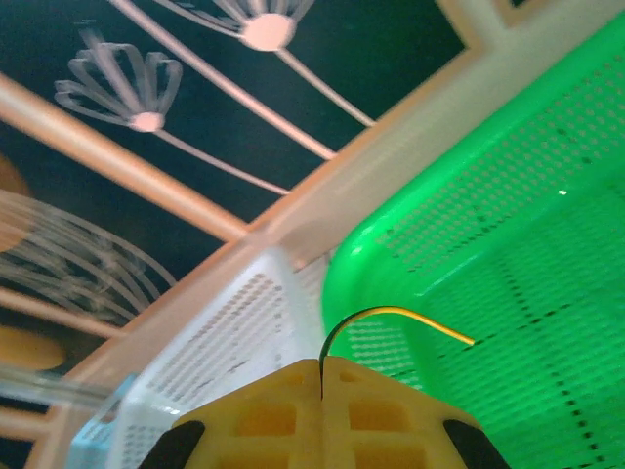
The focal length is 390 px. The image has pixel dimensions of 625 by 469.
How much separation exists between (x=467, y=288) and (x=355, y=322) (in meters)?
0.107

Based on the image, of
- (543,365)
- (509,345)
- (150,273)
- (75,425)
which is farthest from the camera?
(75,425)

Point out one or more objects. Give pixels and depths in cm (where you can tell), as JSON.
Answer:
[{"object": "green basket", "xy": [547, 244], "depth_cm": 31.6}, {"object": "thin yellow wire", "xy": [394, 310]}]

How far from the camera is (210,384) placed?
0.545 meters

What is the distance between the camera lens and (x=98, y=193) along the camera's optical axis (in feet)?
1.449

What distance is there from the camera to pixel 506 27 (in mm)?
328

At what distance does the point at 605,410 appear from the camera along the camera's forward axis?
0.797 ft

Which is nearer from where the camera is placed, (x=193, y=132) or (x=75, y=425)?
(x=193, y=132)

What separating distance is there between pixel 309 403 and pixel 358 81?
34.1cm

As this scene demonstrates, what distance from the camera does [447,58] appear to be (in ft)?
1.134

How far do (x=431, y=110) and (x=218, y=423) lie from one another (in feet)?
1.243

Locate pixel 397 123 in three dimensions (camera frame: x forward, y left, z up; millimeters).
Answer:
(391, -87, 117)

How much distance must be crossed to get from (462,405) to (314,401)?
284mm

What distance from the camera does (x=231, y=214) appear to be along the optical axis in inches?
18.72

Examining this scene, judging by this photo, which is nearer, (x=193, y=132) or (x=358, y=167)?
(x=193, y=132)

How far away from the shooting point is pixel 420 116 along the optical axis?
38.6 cm

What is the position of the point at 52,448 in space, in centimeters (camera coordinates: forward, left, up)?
(74.9, 51.0, -41.2)

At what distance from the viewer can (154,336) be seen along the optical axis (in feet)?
2.215
